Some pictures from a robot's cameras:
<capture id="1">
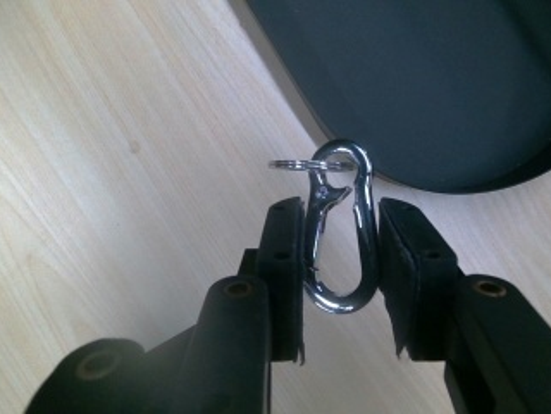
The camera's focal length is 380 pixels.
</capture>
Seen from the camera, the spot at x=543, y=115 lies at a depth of 17.9 centimetres.
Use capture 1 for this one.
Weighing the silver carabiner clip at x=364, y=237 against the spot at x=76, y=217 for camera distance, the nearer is the silver carabiner clip at x=364, y=237.
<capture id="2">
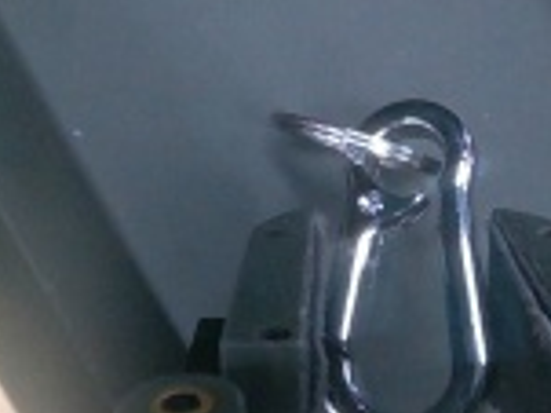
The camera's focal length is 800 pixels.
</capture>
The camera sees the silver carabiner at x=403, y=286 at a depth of 13.9 centimetres.
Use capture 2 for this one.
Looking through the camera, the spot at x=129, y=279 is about 14.5 centimetres away.
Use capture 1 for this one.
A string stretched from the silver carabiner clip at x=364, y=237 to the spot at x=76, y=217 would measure 16.7 centimetres.
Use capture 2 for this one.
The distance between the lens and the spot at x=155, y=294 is 14.5 centimetres.
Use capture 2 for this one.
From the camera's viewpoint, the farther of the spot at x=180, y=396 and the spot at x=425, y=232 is the spot at x=425, y=232.
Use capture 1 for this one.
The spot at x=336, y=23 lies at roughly 18.8 centimetres from the camera.
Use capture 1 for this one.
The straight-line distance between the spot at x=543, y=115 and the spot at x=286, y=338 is 18.3 centimetres.
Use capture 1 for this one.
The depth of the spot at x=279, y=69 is 19.3 centimetres.
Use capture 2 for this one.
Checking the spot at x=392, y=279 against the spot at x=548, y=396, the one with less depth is the spot at x=548, y=396.
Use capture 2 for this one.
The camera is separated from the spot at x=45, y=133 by 14.4 centimetres.
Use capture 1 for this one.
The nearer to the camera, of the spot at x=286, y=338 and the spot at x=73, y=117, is the spot at x=286, y=338.
